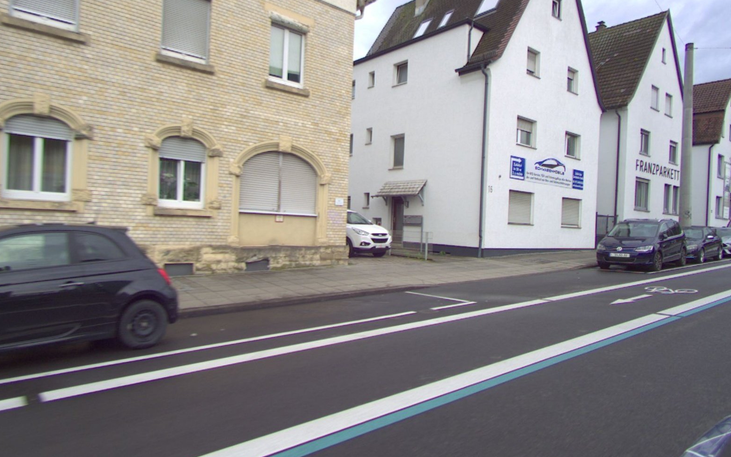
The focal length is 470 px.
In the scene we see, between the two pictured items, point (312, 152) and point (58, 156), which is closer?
point (58, 156)

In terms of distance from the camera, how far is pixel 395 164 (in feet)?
73.0

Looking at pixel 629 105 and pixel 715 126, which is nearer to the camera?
pixel 629 105

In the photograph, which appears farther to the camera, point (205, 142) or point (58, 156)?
point (205, 142)

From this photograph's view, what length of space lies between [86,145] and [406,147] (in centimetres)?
1449

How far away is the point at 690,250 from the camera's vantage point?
18.6 meters

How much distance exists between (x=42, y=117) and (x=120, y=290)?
571 cm

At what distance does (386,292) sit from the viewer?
10412 millimetres

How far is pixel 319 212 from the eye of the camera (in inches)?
517

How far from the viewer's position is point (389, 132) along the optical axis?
72.7ft

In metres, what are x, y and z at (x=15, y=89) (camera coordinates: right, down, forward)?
(-6.60, -2.52, 8.23)

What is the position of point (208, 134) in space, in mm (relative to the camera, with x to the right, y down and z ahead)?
(-3765, -2154, 10834)

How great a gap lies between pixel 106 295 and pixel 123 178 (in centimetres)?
528

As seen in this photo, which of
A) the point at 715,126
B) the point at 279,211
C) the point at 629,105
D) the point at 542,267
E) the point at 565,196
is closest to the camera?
the point at 279,211

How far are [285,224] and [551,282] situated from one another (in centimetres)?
706

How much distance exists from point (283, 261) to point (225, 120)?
3.77 meters

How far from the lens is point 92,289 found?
505cm

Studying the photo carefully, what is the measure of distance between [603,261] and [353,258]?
9.13 meters

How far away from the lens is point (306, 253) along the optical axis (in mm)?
12702

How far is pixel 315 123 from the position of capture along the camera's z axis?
42.1ft

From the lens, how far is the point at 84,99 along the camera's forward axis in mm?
9023

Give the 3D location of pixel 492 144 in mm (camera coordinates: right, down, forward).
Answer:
(4789, -3106, 18170)

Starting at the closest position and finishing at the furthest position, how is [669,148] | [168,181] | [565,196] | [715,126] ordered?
[168,181], [565,196], [669,148], [715,126]
